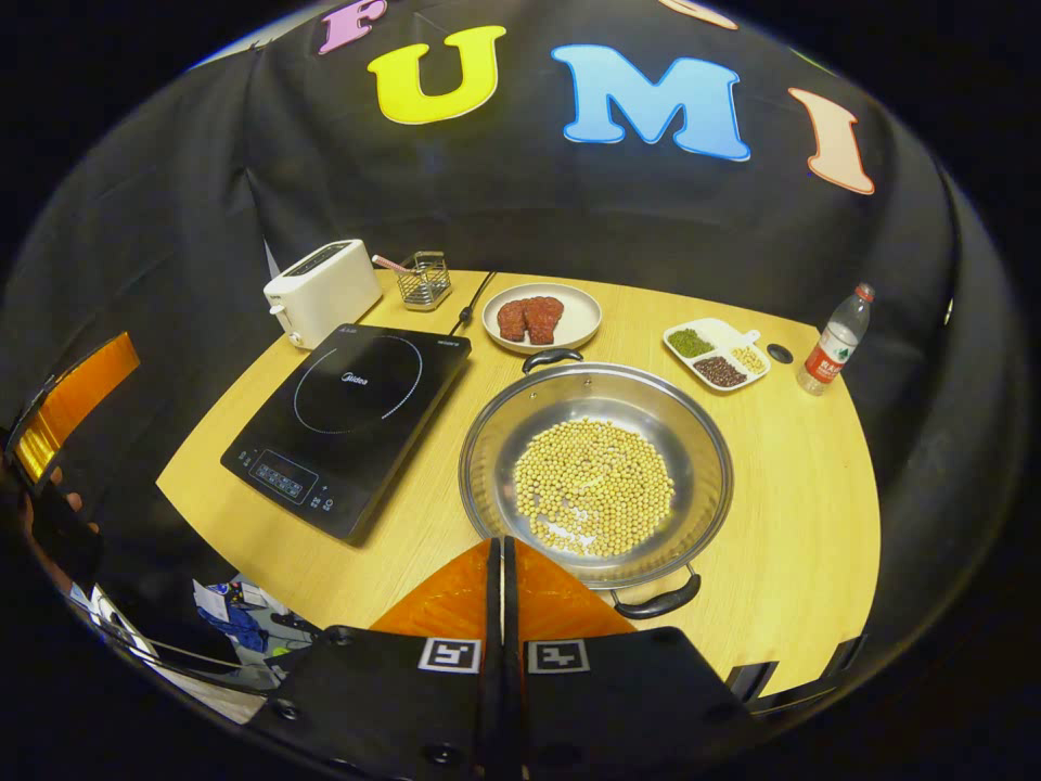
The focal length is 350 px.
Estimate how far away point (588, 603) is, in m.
0.090
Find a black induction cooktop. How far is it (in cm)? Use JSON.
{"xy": [317, 451], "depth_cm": 37.5}
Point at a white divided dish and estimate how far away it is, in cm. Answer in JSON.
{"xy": [712, 329], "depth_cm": 52.9}
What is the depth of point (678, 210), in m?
0.514
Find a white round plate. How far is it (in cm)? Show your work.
Position in the image: (577, 323)
Opposite edges: (484, 325), (600, 308)
Apparent size = sqrt((600 - 484)^2 + (325 - 308)^2) = 117 px
Real size: about 21.4 cm
Distance = focal length * real size / apparent size = 350 * 21.4 / 117 = 64.0 cm
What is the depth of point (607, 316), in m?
0.609
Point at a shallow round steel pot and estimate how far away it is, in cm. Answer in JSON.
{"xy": [606, 392], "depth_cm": 41.5}
